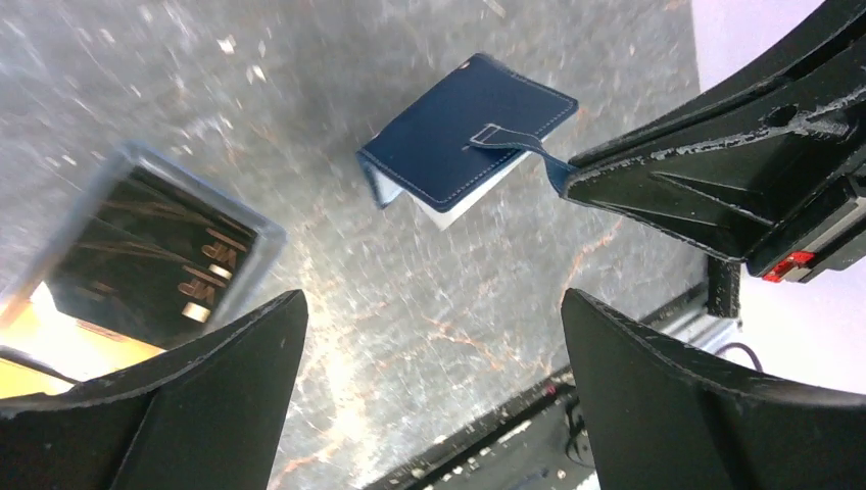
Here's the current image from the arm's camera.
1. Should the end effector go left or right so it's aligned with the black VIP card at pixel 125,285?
Left!
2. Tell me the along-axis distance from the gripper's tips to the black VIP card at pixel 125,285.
Roughly 65 mm.
